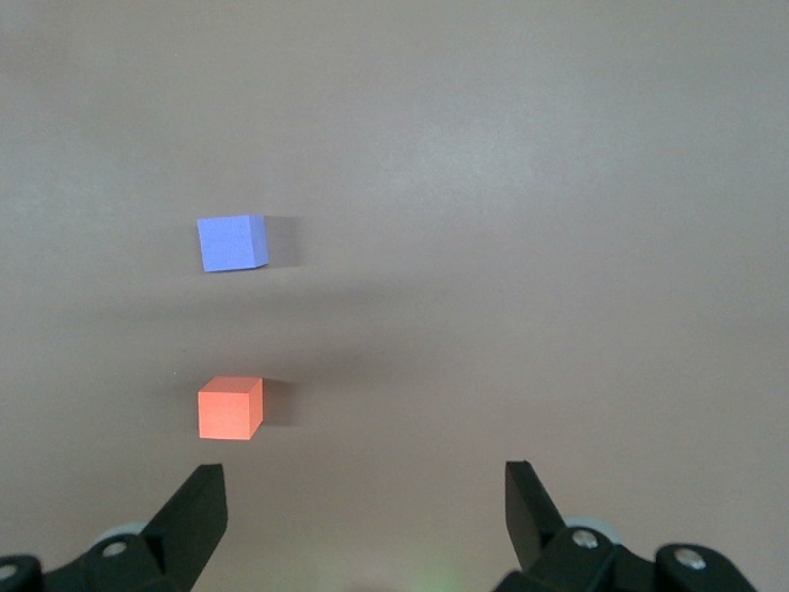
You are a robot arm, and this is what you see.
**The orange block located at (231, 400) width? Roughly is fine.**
It's about 0.08 meters across.

